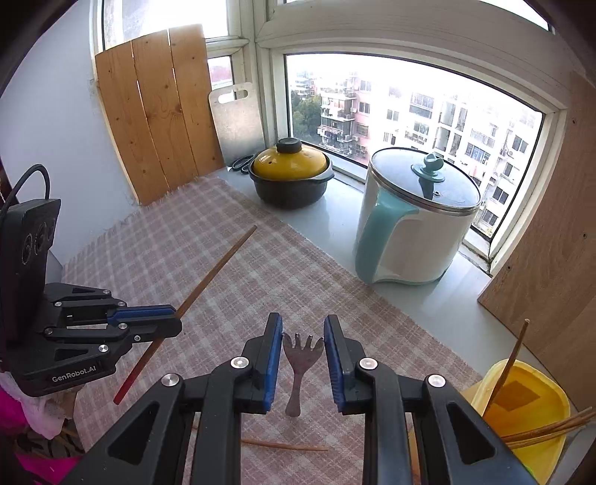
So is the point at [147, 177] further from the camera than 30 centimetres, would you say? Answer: yes
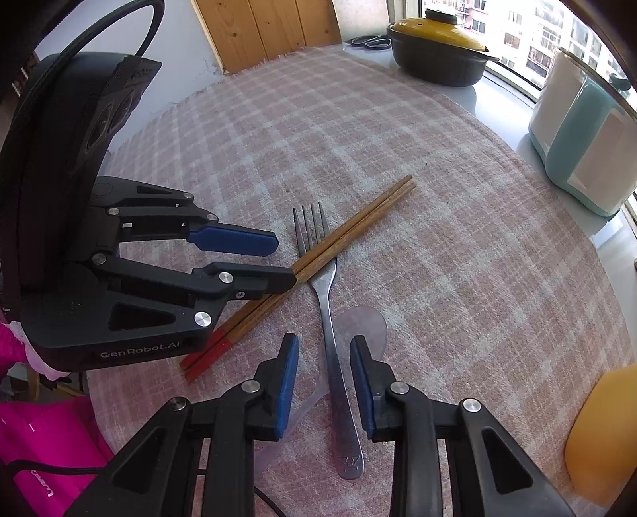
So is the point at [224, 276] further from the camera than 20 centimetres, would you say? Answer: no
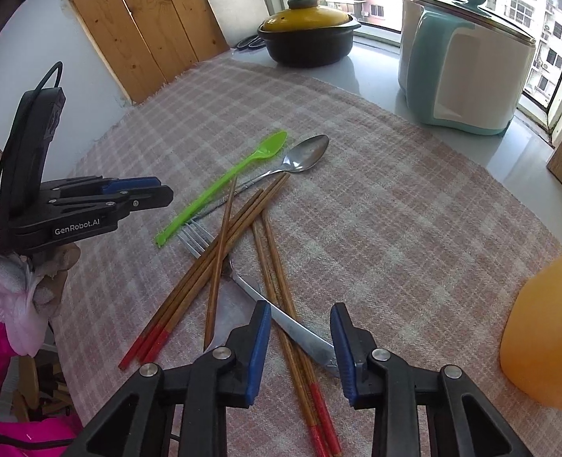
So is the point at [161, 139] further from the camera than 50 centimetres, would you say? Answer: no
